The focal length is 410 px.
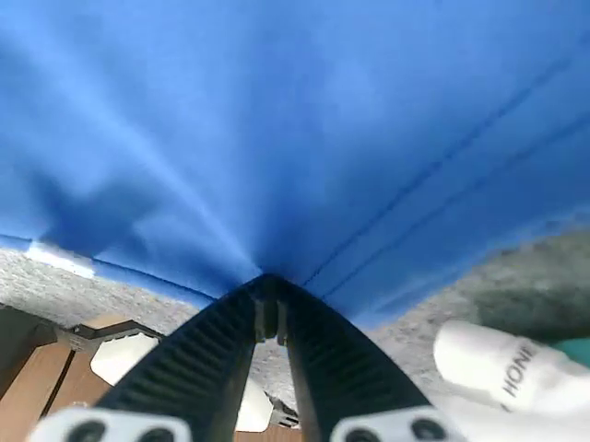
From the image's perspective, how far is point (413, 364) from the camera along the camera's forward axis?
0.563ft

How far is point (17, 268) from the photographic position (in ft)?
0.66

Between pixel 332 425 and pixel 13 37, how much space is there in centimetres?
11.3

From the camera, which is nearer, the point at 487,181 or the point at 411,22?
the point at 411,22

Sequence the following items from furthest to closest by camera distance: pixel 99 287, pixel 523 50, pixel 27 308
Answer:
pixel 27 308 → pixel 99 287 → pixel 523 50

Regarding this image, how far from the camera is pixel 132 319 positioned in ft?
0.72

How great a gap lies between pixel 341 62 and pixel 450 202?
0.04 metres

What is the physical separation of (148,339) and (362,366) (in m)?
0.16

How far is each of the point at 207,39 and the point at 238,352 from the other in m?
0.07

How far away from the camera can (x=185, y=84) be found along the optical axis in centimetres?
9.8

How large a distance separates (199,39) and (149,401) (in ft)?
0.24

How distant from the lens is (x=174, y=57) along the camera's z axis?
0.09m

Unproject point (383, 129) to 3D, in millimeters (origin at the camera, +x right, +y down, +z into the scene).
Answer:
(18, -21, 93)

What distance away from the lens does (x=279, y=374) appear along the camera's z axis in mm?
217

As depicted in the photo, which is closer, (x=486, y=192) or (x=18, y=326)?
(x=486, y=192)

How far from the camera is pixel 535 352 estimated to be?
0.339 feet

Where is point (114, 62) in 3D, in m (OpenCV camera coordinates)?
(-0.045, -0.038, 0.098)

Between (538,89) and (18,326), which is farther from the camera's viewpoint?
(18,326)

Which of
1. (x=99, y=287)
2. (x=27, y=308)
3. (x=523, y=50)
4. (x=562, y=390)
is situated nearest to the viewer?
(x=523, y=50)

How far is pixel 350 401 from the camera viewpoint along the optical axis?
8.3 centimetres

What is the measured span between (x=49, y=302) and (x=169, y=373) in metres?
0.18

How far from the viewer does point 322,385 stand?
0.288ft

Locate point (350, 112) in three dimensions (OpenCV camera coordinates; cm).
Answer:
(1.0, -2.4, 9.2)
